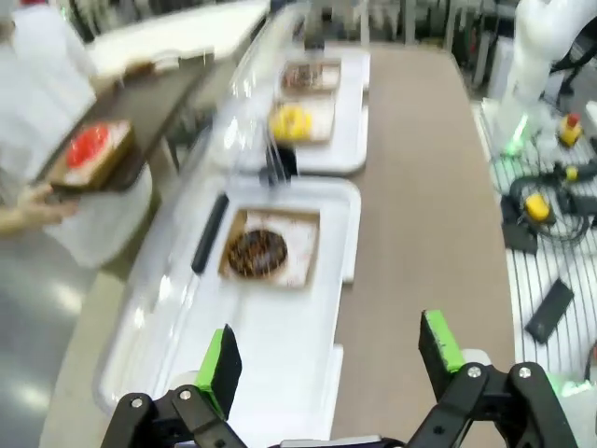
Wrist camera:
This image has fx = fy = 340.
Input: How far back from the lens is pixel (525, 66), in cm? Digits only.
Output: 64.4
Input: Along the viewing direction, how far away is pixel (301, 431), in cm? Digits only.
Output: 37.5
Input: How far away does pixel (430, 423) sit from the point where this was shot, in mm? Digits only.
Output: 78
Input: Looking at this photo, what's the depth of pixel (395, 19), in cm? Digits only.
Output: 240.9
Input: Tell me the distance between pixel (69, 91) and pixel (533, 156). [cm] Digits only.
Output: 115.7
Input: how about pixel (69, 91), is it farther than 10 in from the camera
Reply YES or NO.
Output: YES.
